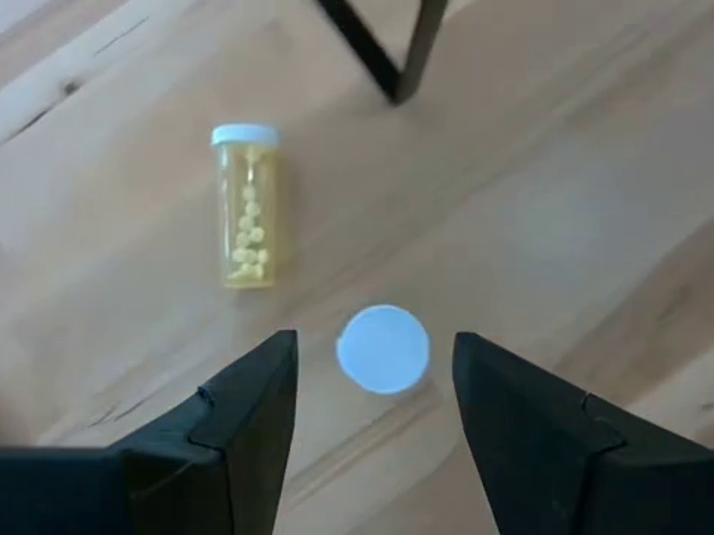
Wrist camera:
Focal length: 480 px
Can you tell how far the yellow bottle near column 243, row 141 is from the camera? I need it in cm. Approximately 19.7 centimetres
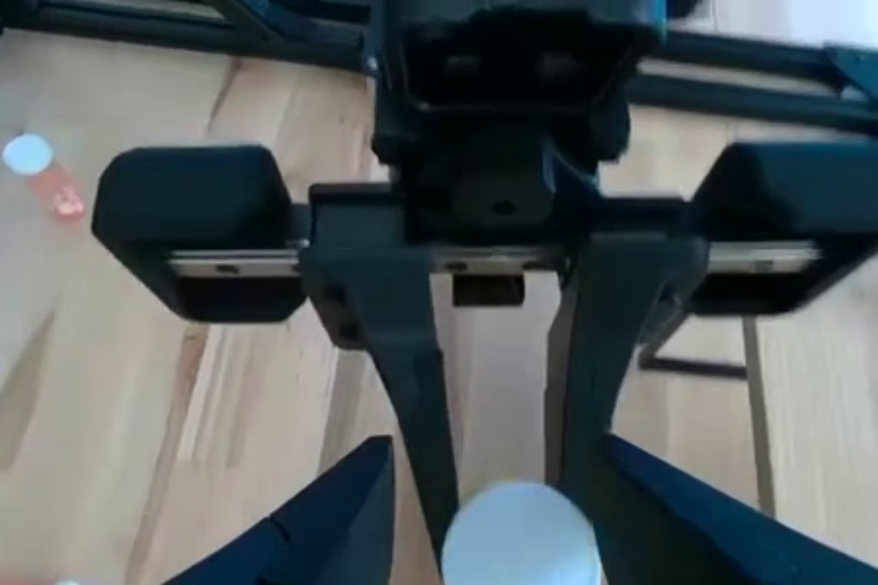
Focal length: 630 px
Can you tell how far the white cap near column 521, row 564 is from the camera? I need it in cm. Approximately 10.1 centimetres
